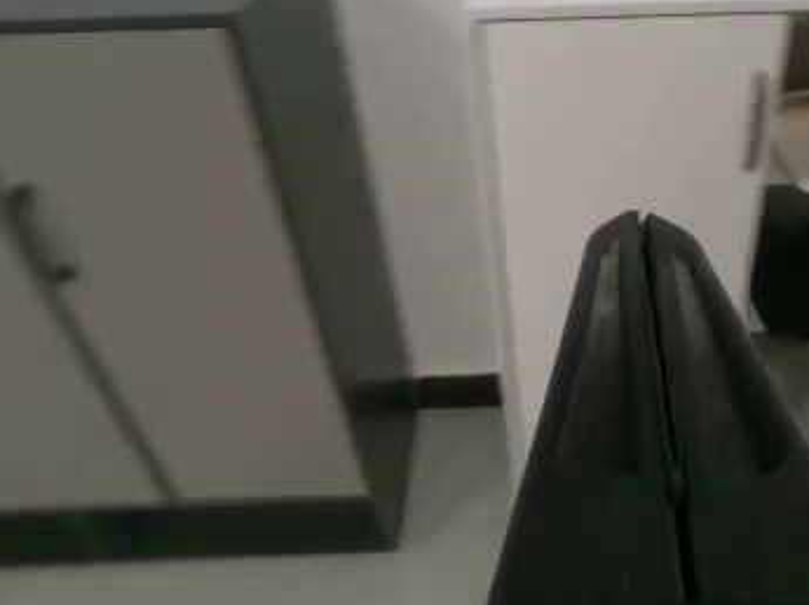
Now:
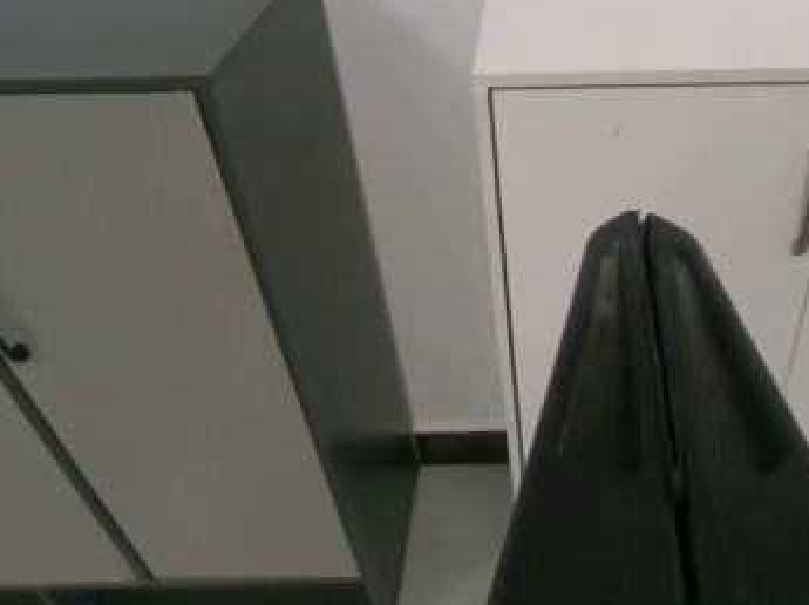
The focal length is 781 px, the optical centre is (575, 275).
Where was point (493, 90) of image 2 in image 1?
[483, 22]
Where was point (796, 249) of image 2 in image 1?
[746, 166]
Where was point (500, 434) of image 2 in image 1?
[493, 377]
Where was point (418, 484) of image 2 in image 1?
[417, 426]
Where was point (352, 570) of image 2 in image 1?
[361, 489]
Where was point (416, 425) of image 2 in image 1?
[416, 370]
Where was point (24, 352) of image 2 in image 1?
[69, 274]
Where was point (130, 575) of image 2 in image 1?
[158, 495]
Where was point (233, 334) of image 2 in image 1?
[256, 252]
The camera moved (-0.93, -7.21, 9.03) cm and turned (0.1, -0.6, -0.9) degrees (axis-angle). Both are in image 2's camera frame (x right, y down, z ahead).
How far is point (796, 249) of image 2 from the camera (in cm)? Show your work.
Match in image 1: (746, 166)
Lens distortion: small
Without the rotation = (746, 166) rotated by (-0.1, 0.6, 0.9) degrees = (756, 170)
Disparity in y = 170 − 249 = -79 px
Pixels from centre = 170 − 275 = -105 px
Depth = (focal length × move down − pixels from centre × move ahead) ÷ disparity = (781 × (-7.21) − (-105) × 9.03) ÷ (-79) = (-5631.01 − (-948.15)) ÷ (-79) = -4682.86 ÷ (-79) = 59.3 cm
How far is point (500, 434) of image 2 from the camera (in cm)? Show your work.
Match in image 1: (493, 377)
Lens distortion: small
Without the rotation = (493, 377) rotated by (-0.1, 0.6, 0.9) degrees = (500, 377)
Disparity in y = 377 − 434 = -57 px
Pixels from centre = 377 − 275 = 102 px
Depth = (focal length × move down − pixels from centre × move ahead) ÷ disparity = (781 × (-7.21) − 102 × 9.03) ÷ (-57) = (-5631.01 − 921.06) ÷ (-57) = -6552.07 ÷ (-57) = 114.9 cm
